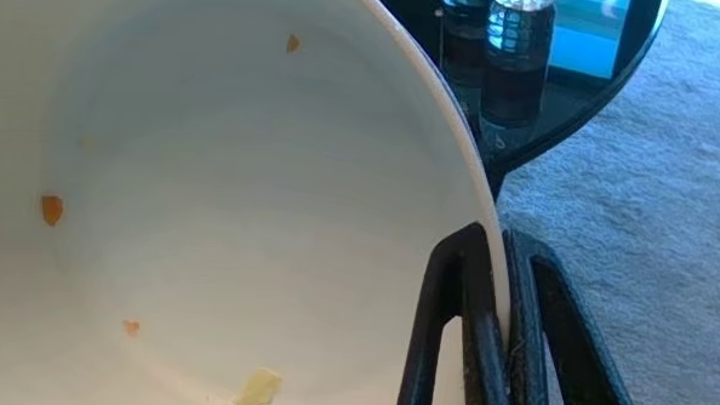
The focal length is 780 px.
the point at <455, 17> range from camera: 0.74 meters
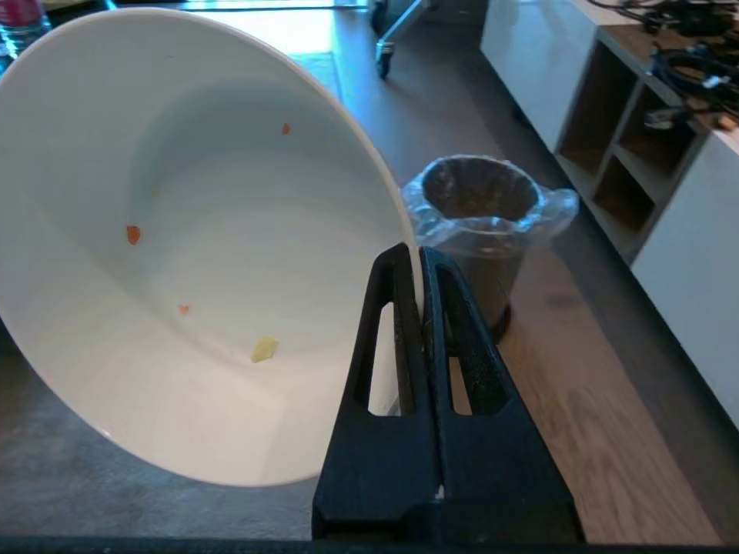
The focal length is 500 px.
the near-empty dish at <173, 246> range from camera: 0.16 meters
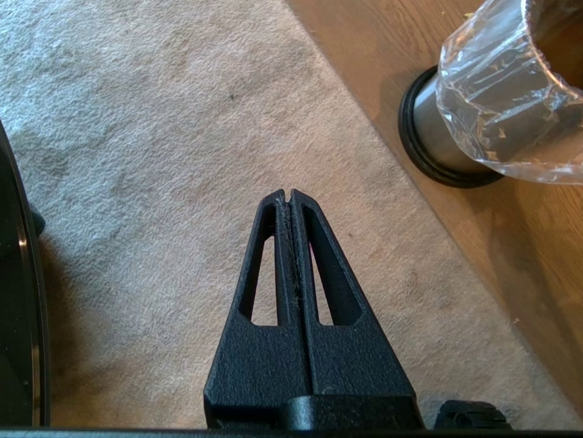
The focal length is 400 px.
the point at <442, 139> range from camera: 0.68 meters
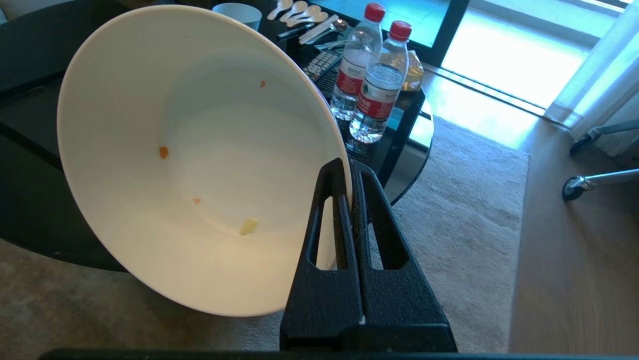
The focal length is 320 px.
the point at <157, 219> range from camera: 0.16 meters
